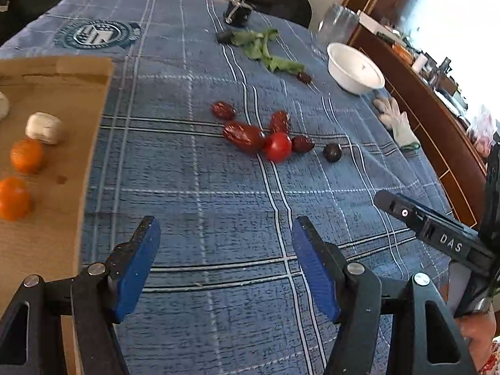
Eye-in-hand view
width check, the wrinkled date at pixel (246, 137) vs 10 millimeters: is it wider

Yes

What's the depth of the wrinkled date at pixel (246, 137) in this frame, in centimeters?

The wrinkled date at pixel (246, 137) sits about 24.5 centimeters away.

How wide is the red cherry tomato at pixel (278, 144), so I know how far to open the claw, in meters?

That'd be about 0.030 meters.

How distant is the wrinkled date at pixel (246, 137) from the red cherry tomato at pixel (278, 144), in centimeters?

I get 3.5 centimeters.

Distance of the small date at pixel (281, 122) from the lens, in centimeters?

Close to 27.6 centimeters.

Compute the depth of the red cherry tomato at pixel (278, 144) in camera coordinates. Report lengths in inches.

9.7 inches from the camera.

